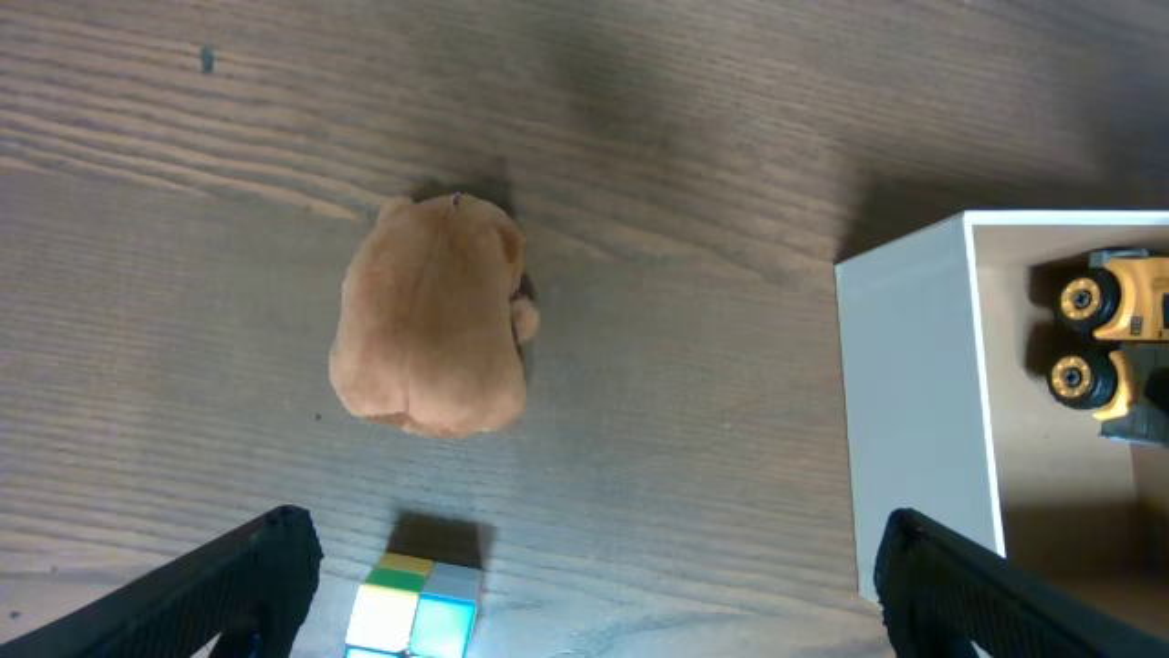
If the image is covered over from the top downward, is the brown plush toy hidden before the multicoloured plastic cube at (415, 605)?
Yes.
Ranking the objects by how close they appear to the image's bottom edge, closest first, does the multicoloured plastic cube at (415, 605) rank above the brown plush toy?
Yes.
